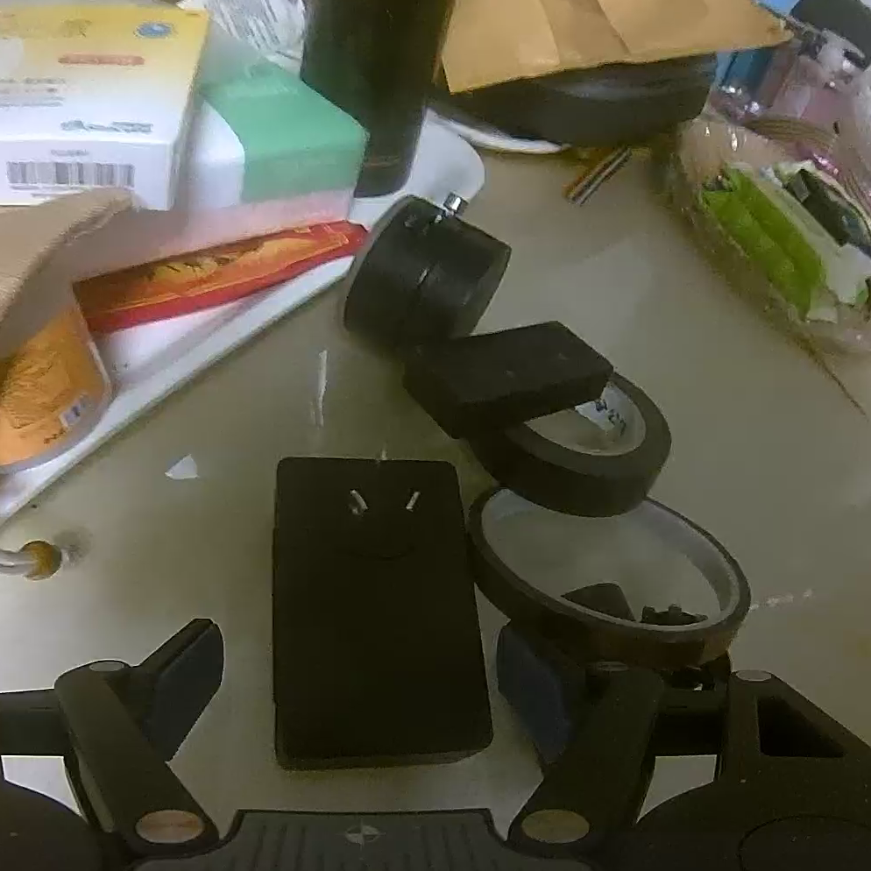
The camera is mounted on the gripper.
Question: What's the minimum gripper opening that fits around the black adapter?
Answer: 53 mm

Question: Could you estimate how far the black adapter is from the camera?
Answer: 164 mm

